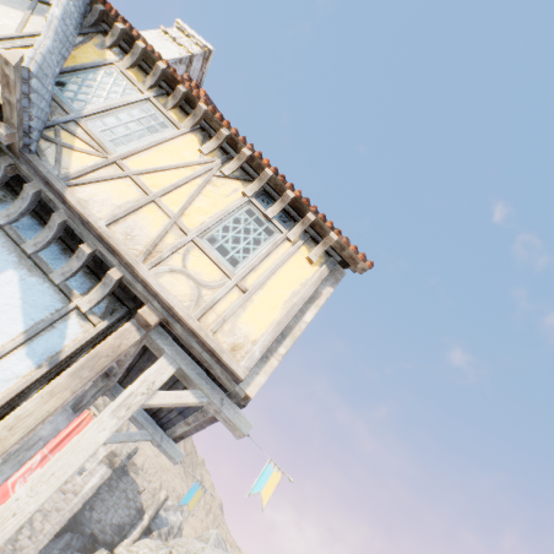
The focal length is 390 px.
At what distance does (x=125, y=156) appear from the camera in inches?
219

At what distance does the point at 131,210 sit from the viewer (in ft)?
17.0

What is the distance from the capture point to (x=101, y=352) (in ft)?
15.0

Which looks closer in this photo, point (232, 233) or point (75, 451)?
point (75, 451)

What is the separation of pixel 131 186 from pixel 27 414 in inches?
121

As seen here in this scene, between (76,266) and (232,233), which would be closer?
(76,266)

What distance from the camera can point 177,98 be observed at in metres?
6.51

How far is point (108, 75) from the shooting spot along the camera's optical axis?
6.22m

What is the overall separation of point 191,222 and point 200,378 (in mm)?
2187

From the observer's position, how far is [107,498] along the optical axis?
1439 inches

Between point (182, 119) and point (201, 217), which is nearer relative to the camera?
point (201, 217)

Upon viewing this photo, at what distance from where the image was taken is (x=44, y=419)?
4.06 meters

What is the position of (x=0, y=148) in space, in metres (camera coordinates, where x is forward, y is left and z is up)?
(4.83, 3.58, 1.66)

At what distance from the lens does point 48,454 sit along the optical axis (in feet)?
105

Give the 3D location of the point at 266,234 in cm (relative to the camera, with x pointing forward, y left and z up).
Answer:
(631, 20, 70)

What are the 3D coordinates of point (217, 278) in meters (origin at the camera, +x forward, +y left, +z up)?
(5.42, 0.85, -0.01)

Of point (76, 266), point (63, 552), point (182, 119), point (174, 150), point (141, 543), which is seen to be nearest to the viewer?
point (76, 266)

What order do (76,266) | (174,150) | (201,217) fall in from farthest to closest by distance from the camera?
1. (174,150)
2. (201,217)
3. (76,266)

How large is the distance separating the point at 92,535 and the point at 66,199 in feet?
134

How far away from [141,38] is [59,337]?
514 centimetres

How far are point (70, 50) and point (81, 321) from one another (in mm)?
4368

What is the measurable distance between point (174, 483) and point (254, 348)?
85488 millimetres

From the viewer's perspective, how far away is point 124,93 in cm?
620
